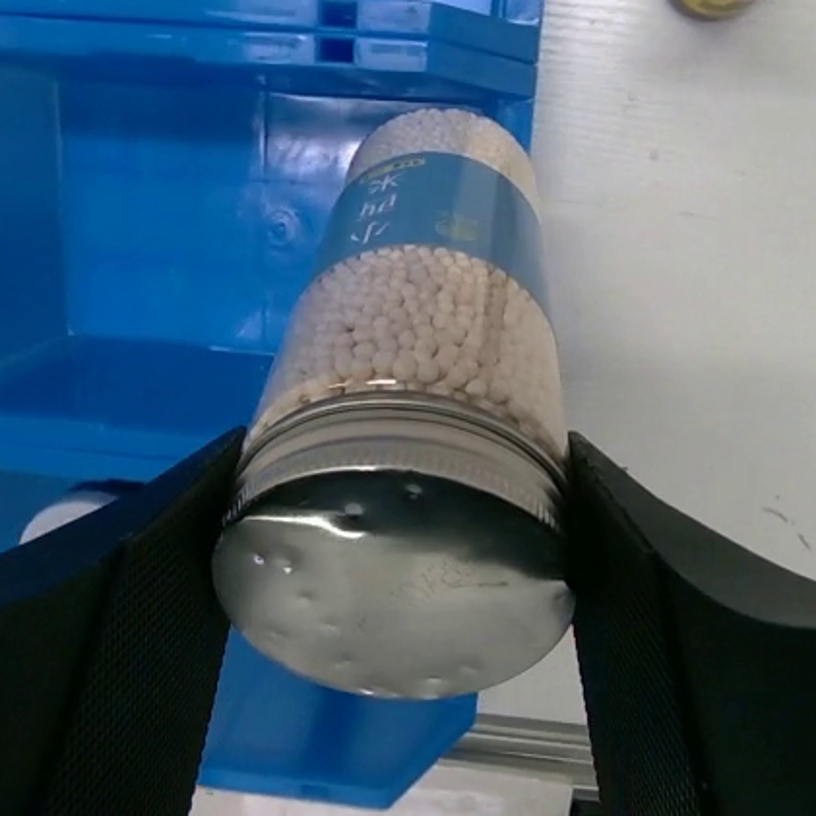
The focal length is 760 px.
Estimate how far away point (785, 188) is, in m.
0.345
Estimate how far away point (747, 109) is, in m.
0.337
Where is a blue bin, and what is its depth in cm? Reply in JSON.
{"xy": [95, 200], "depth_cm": 36.7}
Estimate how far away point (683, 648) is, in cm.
7.3
